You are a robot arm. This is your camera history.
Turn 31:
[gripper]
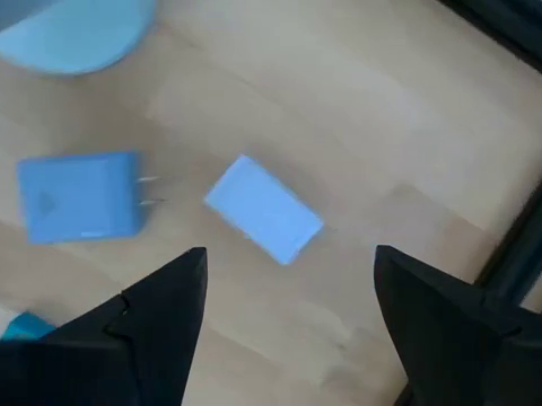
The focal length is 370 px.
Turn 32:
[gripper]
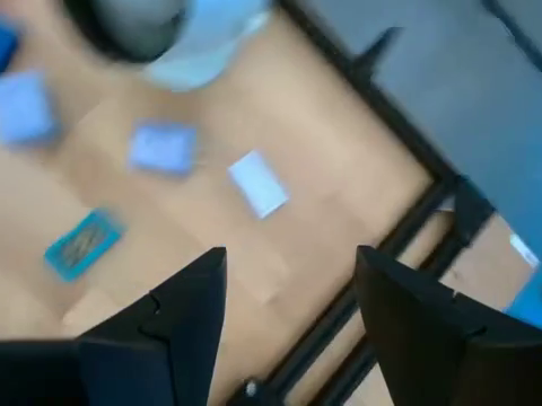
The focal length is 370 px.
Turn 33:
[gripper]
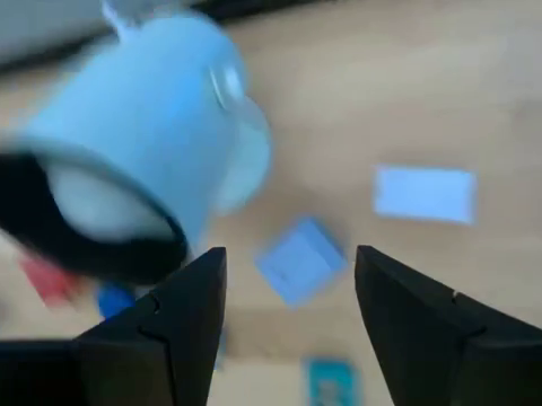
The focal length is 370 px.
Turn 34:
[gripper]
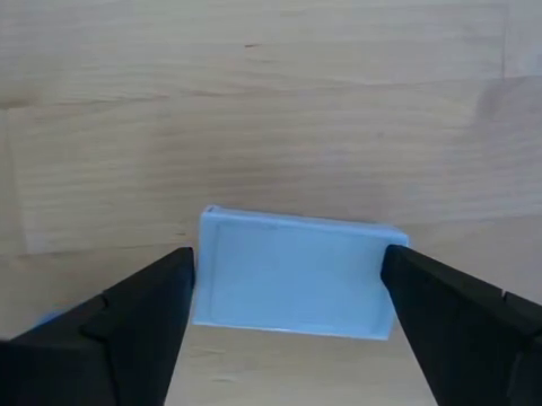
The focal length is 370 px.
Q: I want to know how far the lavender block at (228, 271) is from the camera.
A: approximately 10.8 centimeters
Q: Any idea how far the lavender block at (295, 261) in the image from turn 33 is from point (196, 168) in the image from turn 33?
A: approximately 12.8 centimeters
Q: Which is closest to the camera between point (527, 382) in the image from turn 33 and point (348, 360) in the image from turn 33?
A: point (527, 382) in the image from turn 33
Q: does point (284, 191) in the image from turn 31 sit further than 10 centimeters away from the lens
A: yes
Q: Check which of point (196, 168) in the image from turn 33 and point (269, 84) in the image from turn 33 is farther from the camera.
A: point (269, 84) in the image from turn 33
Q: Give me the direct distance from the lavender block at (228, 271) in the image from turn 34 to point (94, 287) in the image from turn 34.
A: approximately 4.3 centimeters
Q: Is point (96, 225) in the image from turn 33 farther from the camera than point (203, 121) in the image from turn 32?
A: no
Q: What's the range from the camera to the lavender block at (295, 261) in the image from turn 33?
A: approximately 27.3 centimeters
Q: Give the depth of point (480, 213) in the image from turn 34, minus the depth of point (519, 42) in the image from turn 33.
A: -13.3 centimeters
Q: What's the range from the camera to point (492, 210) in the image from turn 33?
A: approximately 25.9 centimeters
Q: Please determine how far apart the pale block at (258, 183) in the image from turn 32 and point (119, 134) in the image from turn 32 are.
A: approximately 14.5 centimeters
